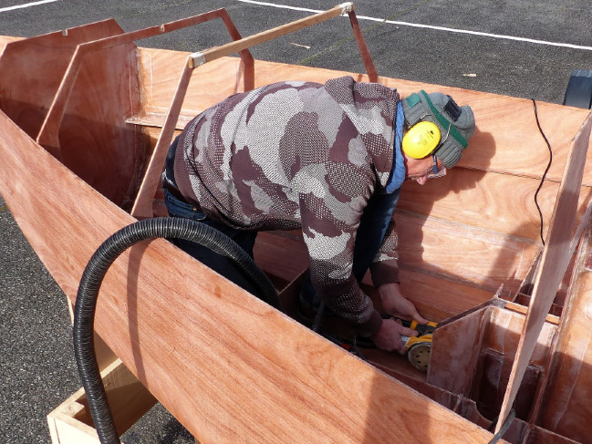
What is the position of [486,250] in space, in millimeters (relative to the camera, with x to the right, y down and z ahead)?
(1103, 164, 3463)

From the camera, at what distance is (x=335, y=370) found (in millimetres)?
1703

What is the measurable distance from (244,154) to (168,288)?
0.75 meters

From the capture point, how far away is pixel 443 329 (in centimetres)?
247

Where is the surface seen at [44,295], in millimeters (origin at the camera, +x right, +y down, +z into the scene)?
(-1466, 431, 3737)

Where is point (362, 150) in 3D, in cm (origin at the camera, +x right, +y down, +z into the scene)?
(26, -28, 239)

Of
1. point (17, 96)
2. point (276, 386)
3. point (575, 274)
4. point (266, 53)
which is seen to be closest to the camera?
point (276, 386)

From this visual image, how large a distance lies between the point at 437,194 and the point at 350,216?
124 centimetres

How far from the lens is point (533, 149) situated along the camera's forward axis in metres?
3.20

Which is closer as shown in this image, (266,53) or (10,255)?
(10,255)

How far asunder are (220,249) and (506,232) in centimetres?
204

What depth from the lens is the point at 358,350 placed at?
9.89 ft

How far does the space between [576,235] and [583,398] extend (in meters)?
0.75

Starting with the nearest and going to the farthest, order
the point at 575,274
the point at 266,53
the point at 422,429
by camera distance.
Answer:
1. the point at 422,429
2. the point at 575,274
3. the point at 266,53

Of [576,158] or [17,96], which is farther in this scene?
[17,96]

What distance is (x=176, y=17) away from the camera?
9320mm

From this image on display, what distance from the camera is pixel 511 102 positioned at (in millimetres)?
3155

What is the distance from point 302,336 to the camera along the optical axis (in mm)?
1738

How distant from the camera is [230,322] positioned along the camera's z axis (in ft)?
6.25

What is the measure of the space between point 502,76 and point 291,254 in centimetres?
492

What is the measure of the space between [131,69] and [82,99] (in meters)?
0.53

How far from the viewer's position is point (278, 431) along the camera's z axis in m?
1.93

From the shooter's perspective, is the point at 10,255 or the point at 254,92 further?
the point at 10,255
